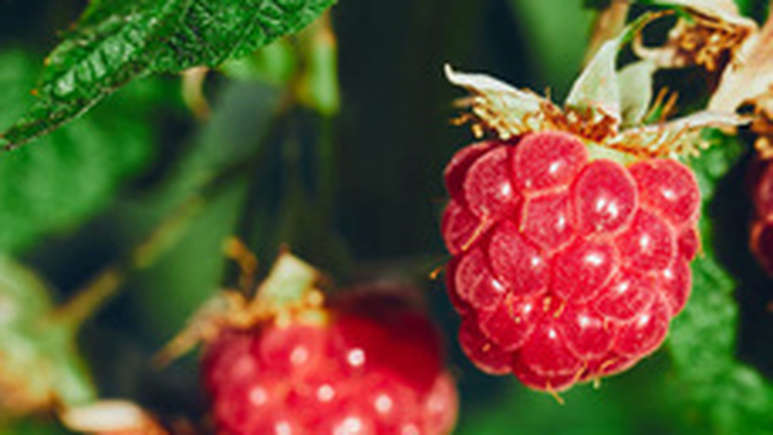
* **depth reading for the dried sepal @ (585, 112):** 147mm
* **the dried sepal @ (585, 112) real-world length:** 19mm
